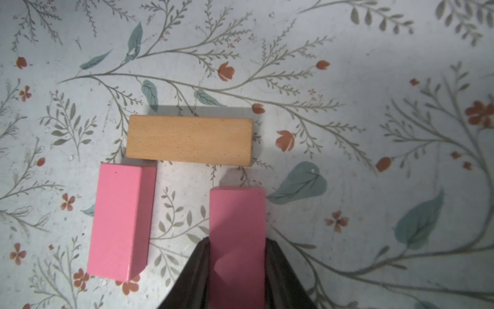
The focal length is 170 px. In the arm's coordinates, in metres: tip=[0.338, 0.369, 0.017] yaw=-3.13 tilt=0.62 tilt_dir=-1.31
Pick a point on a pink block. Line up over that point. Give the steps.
Pink block: pixel (238, 214)
Where the gripper would land: (240, 250)
Error right in the image ≈ 0.001 m
Error up in the image ≈ 0.021 m
Image right, in the arm's axes = (cos(yaw), sin(yaw)) = (cos(-3.13), sin(-3.13)) = (-1.000, -0.012)
Image up, in the arm's axes = (-sin(yaw), cos(yaw)) = (0.012, -1.000)
Move = error right × image right + error up × image up = 0.001 × (-1.000, -0.012) + 0.021 × (0.012, -1.000) = (-0.001, -0.021) m
Target = tip + move = (0.338, 0.369) + (-0.001, -0.021) = (0.337, 0.348) m
Length of the move = √((-0.001)² + (-0.021)²) = 0.021 m
Already lined up (within 0.02 m)? 0.021 ≥ 0.02, so no
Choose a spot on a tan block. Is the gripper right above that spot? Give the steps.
Tan block: pixel (189, 140)
Where the gripper would land: (240, 250)
Error right in the image ≈ -0.028 m
Error up in the image ≈ 0.056 m
Image right, in the arm's axes = (cos(yaw), sin(yaw)) = (cos(-3.13), sin(-3.13)) = (-1.000, -0.012)
Image up, in the arm's axes = (-sin(yaw), cos(yaw)) = (0.012, -1.000)
Move = error right × image right + error up × image up = -0.028 × (-1.000, -0.012) + 0.056 × (0.012, -1.000) = (0.029, -0.056) m
Target = tip + move = (0.338, 0.369) + (0.029, -0.056) = (0.367, 0.313) m
Length of the move = √(0.029² + (-0.056)²) = 0.063 m
Lined up (within 0.02 m)? 0.063 ≥ 0.02, so no
